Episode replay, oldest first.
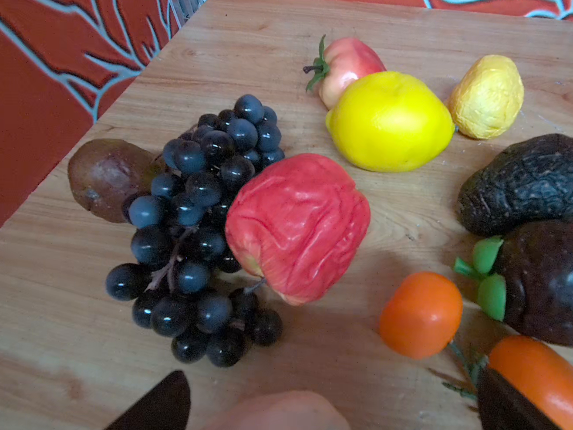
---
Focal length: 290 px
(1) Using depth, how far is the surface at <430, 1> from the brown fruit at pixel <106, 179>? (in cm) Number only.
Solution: 40.7
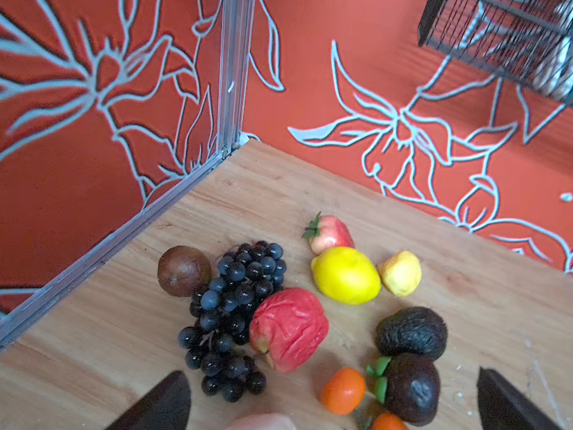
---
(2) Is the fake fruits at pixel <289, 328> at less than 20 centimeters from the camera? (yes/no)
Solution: no
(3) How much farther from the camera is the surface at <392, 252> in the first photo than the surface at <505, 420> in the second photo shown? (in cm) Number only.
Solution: 11.5
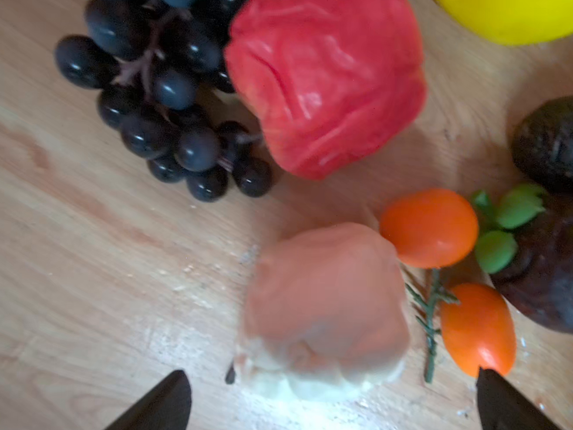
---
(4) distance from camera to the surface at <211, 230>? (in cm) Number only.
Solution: 15.9
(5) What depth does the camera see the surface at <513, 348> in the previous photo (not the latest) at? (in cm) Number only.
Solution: 36.3
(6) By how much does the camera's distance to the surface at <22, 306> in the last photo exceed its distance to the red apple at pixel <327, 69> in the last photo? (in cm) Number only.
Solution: 7.4
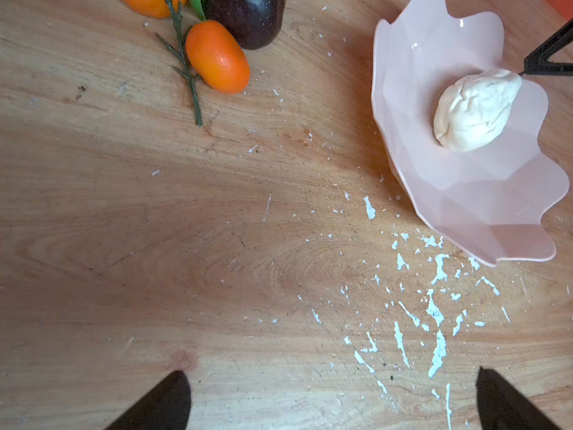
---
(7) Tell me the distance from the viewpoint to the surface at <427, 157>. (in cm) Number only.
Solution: 28.9
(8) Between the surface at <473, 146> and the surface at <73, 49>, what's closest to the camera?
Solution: surface at <73, 49>
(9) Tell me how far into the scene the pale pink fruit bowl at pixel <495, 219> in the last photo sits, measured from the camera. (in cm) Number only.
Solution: 27.4
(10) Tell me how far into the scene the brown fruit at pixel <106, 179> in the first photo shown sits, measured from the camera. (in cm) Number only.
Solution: 18.8
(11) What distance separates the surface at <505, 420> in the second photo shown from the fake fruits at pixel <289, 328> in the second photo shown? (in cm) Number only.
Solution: 21.2
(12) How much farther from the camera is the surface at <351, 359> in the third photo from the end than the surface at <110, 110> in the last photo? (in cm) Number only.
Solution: 11.9
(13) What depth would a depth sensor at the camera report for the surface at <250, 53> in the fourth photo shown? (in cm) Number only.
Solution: 24.6
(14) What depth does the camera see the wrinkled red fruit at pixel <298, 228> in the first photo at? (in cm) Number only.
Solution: 13.4
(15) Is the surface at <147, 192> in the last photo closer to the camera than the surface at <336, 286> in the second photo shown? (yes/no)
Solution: yes
